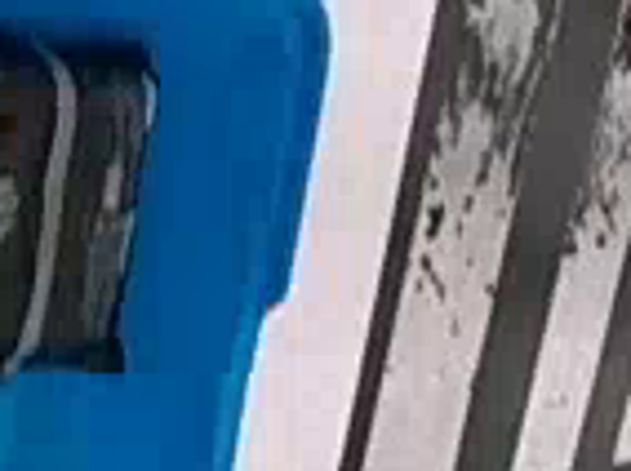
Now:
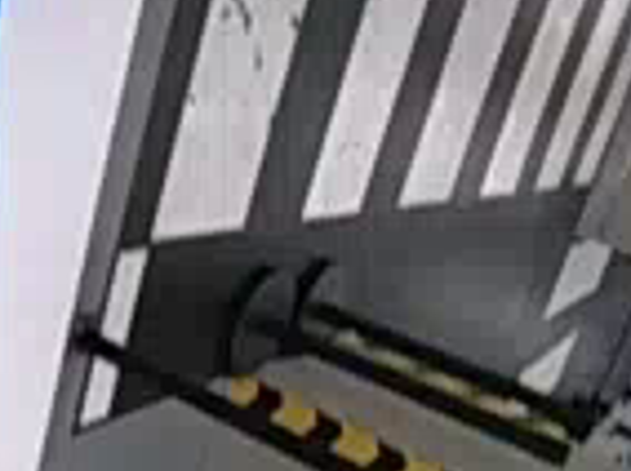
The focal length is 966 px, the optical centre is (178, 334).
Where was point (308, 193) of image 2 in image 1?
[515, 455]
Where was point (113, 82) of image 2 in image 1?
[340, 415]
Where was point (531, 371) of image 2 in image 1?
out of view
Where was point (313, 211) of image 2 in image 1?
out of view
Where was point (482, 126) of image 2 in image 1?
out of view
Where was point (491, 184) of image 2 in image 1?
out of view
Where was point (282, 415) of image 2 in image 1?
out of view
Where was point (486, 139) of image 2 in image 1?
out of view
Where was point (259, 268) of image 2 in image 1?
out of view
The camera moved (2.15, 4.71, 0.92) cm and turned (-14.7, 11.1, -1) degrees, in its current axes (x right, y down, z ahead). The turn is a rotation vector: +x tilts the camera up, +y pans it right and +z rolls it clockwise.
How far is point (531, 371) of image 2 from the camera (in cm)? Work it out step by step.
In image 1: out of view, so can't triangulate
Estimated depth ≈ 690.9 cm
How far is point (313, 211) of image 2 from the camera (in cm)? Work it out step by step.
In image 1: out of view, so can't triangulate
Estimated depth ≈ 274.0 cm
